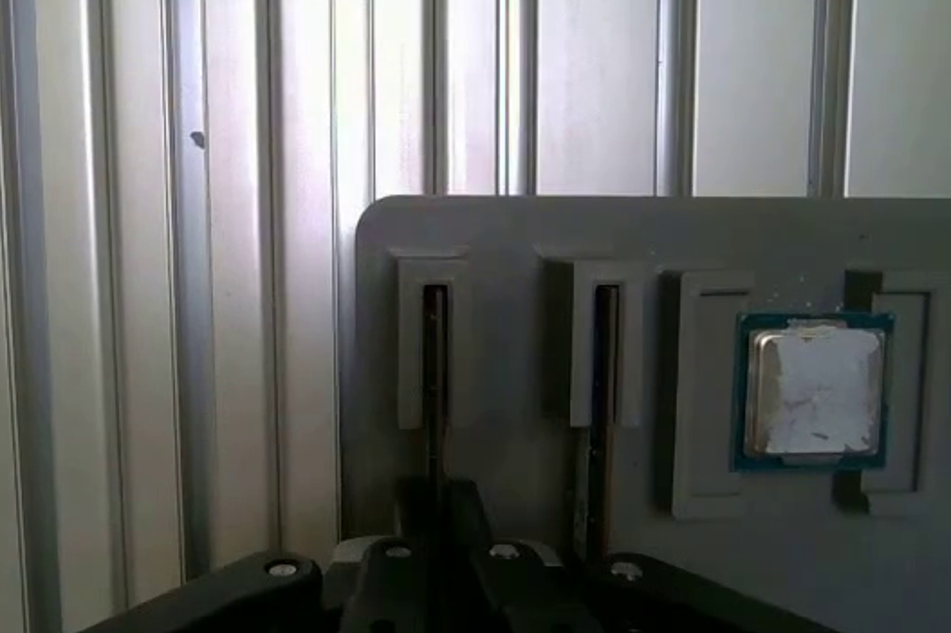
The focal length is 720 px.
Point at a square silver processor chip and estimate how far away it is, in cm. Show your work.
Pixel: (812, 408)
Edge pixels: (811, 460), (817, 319)
Size in the image = √((817 - 811)² + (460 - 319)²) = 141 px
True size ≈ 3.3 cm
Distance = focal length × true size / size in the image = 720 × 3.3 / 141 = 16.9 cm
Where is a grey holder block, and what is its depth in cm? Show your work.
Pixel: (921, 298)
Edge pixels: (894, 517), (903, 272)
Size in the image = √((903 - 894)² + (517 - 272)²) = 245 px
True size ≈ 5.8 cm
Distance = focal length × true size / size in the image = 720 × 5.8 / 245 = 17.0 cm
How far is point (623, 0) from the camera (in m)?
0.171
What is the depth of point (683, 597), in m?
0.097
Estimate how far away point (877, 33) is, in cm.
17.3
